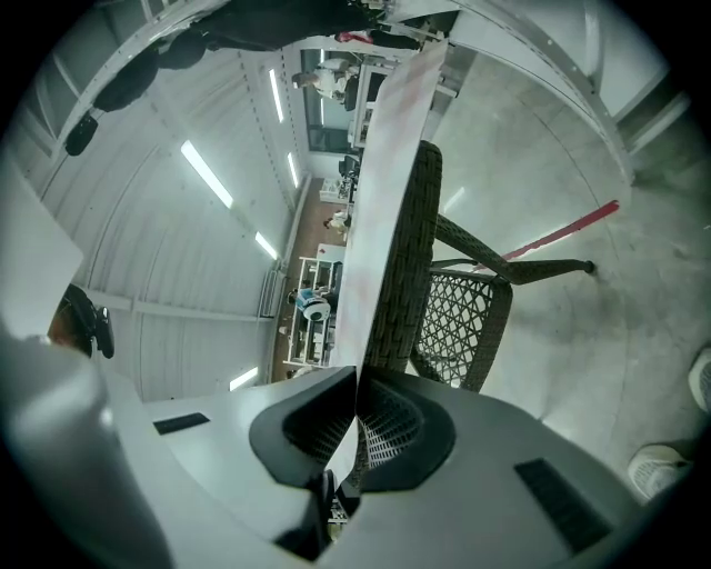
Question: Of the spot at pixel <309, 330> and the spot at pixel <253, 182>, which is a longer way from the camera?
Answer: the spot at pixel <309, 330>

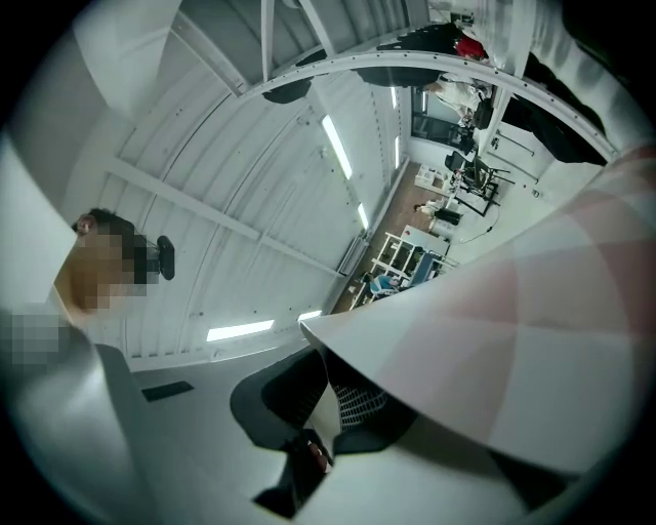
Question: Of the spot at pixel <232, 217> and the spot at pixel <278, 282>, which is a longer way from the camera?
Answer: the spot at pixel <278, 282>

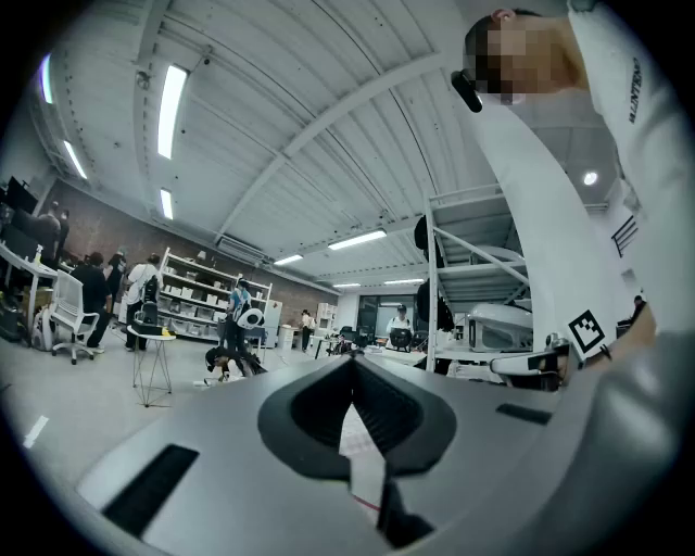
Question: Of the spot at pixel <340, 177> and the spot at pixel <356, 210>, which is a longer way from the camera?
Answer: the spot at pixel <356, 210>

